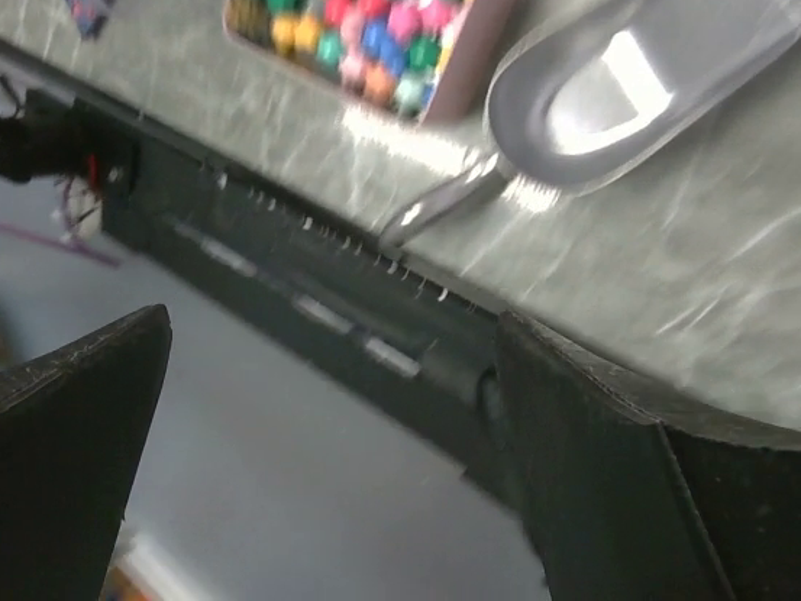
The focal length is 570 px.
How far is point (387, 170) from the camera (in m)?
0.391
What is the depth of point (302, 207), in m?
0.446
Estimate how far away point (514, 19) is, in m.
0.319
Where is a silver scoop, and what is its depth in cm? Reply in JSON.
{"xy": [590, 94], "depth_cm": 30.5}
